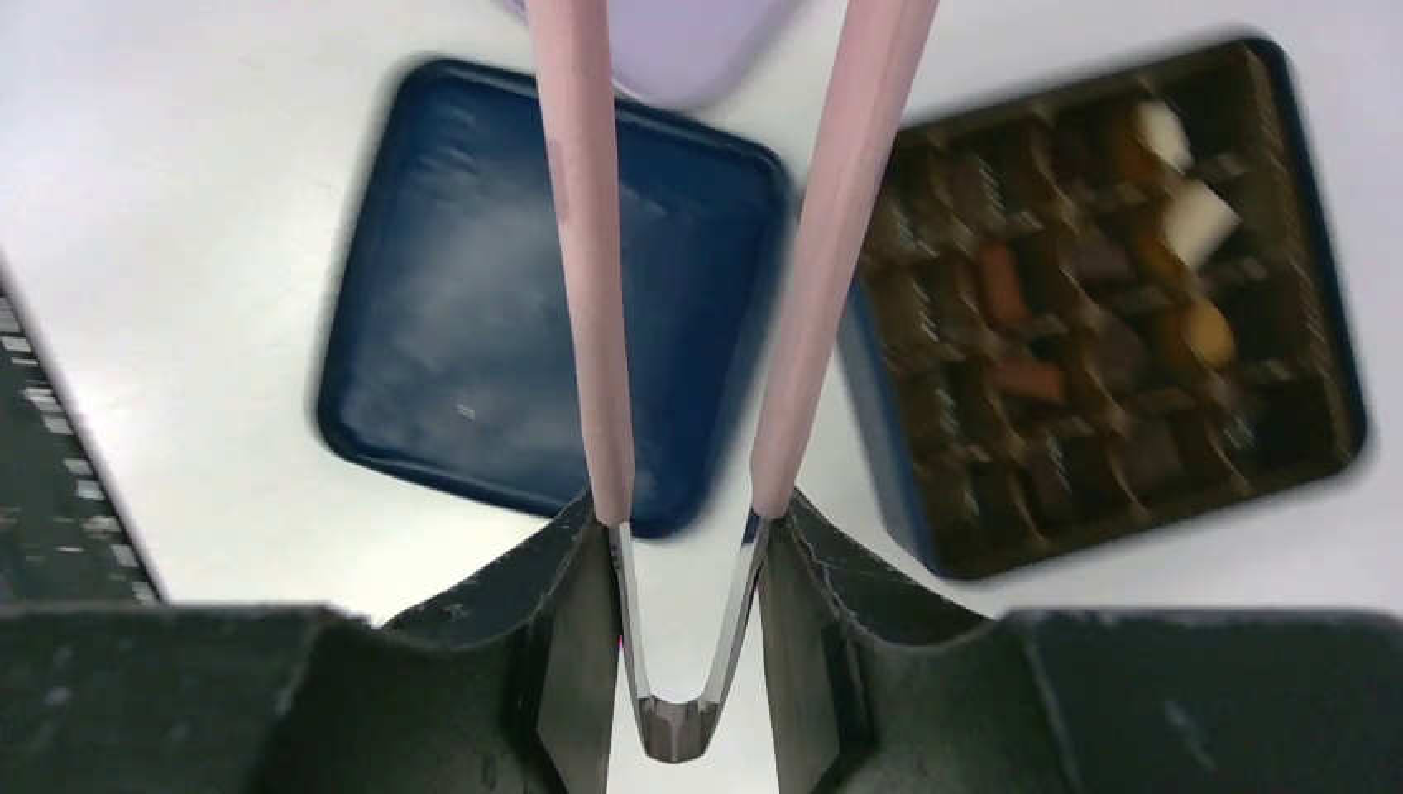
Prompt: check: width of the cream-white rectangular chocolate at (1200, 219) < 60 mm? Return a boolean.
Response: True

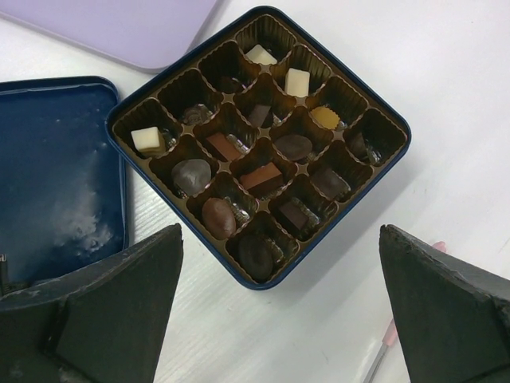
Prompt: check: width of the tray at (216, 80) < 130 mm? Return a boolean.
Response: False

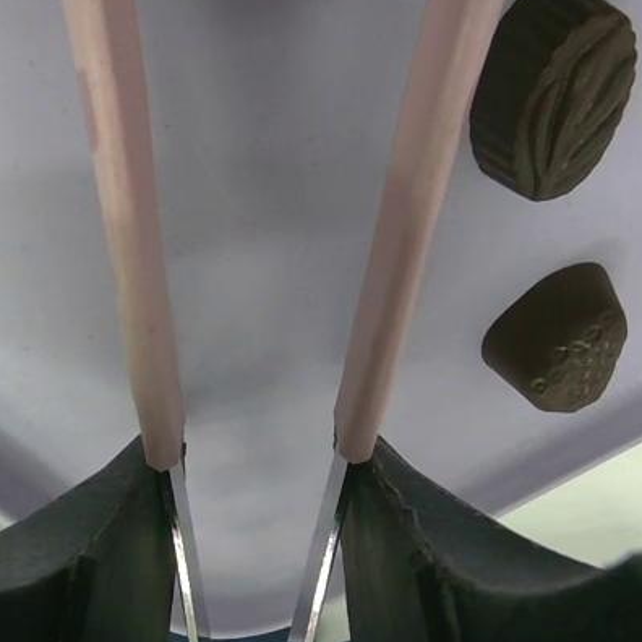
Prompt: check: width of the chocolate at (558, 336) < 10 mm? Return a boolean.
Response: False

